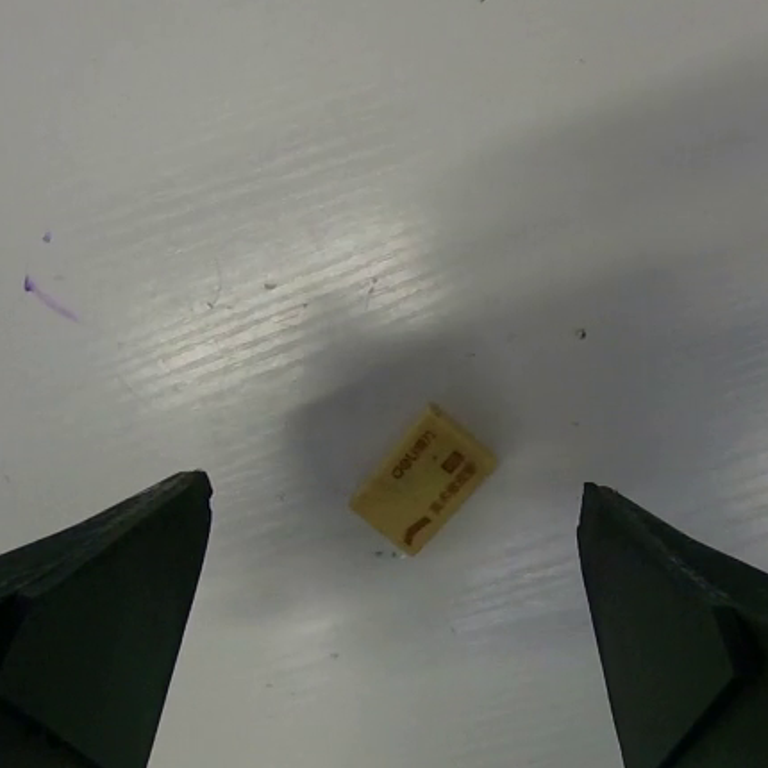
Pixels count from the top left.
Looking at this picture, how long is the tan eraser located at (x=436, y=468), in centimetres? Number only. 3
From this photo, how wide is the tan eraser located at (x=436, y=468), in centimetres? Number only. 2
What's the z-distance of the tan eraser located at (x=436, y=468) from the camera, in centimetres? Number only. 17
